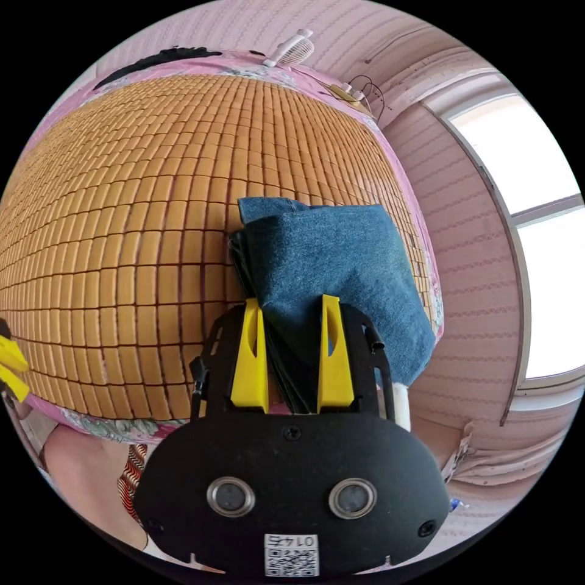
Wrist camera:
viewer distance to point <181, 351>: 15.8 centimetres
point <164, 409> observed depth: 13.4 centimetres
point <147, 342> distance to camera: 14.1 centimetres
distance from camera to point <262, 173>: 24.1 centimetres
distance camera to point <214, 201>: 19.6 centimetres
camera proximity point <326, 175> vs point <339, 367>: point <339, 367>
